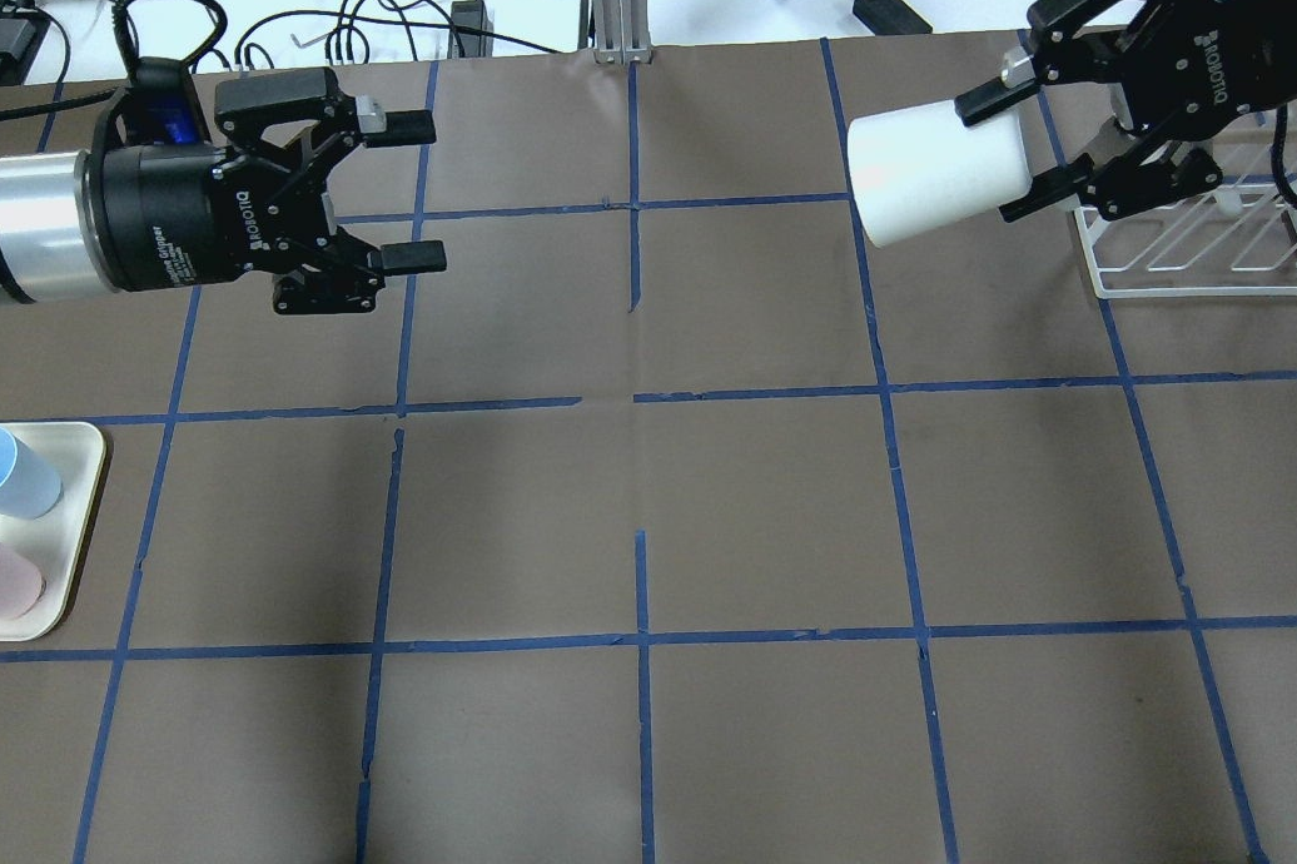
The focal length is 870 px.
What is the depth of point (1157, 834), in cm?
70.1
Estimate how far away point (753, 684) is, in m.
0.766
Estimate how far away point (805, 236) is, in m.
0.951
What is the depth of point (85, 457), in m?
0.891
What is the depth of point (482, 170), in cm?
101.4
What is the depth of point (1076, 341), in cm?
88.1
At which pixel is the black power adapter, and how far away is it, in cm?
(876, 5), 116.3 cm
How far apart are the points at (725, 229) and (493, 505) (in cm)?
39.3
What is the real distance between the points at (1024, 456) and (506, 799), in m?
0.569
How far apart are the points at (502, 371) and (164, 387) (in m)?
0.356
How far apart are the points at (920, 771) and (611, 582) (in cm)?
30.5
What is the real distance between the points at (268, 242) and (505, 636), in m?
0.438
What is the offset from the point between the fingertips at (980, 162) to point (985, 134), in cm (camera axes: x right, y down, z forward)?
-0.8, -0.7, -2.5
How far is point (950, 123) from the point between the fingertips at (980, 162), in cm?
3.2
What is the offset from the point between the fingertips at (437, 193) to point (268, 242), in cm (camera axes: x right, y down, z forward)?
-9.0, 3.1, -1.7
